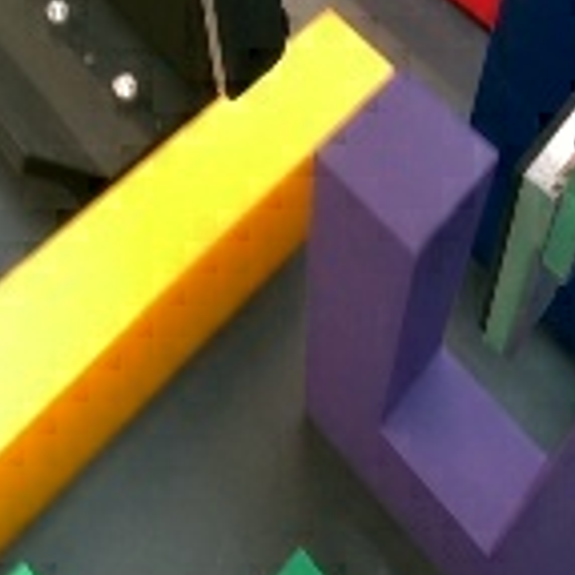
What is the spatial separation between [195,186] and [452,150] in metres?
0.103

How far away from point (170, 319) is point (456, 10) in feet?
0.645

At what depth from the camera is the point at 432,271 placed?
142mm

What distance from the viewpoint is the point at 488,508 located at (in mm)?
170

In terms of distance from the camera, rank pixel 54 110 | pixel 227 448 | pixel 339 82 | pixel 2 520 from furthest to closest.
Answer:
pixel 54 110, pixel 339 82, pixel 227 448, pixel 2 520

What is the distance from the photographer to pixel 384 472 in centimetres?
19.3

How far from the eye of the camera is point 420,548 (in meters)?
0.200

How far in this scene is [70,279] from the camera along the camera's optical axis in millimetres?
201

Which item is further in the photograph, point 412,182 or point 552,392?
point 552,392

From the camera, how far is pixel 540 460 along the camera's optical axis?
0.578 ft

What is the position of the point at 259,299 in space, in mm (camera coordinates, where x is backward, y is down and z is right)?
(-241, 4, -10)

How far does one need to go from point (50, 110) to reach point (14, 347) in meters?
0.105

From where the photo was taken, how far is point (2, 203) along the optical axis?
261mm

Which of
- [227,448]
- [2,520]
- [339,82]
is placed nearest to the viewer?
[2,520]

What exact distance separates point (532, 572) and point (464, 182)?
7.6 centimetres

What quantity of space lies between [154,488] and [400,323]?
0.105 metres

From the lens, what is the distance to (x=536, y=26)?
179 millimetres

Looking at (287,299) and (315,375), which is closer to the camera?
(315,375)

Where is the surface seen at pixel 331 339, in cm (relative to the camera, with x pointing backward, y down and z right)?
(-17.6, 1.1, 1.3)

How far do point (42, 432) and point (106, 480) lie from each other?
0.032 m

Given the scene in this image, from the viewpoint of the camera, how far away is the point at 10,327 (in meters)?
0.193

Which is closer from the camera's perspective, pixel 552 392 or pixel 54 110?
pixel 552 392

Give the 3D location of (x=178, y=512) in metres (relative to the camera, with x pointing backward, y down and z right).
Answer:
(-0.207, 0.055, -0.035)
